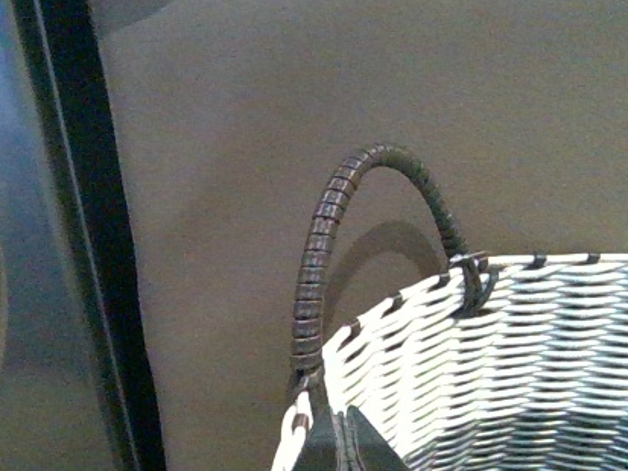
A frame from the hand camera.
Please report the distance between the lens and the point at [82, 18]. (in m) 0.325 m.
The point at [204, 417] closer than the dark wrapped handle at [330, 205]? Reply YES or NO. NO.
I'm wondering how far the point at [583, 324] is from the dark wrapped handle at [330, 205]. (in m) 0.215 m.
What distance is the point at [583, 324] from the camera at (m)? 0.377 m.
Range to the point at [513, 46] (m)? 0.324 m.
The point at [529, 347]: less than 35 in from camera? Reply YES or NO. YES.
